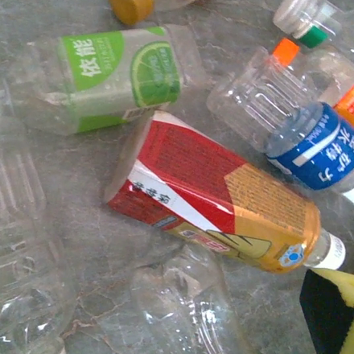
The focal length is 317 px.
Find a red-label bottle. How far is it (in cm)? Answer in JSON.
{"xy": [209, 192], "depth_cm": 19.4}
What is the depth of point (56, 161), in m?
0.236
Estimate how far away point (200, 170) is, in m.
0.196
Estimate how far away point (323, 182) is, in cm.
25.0
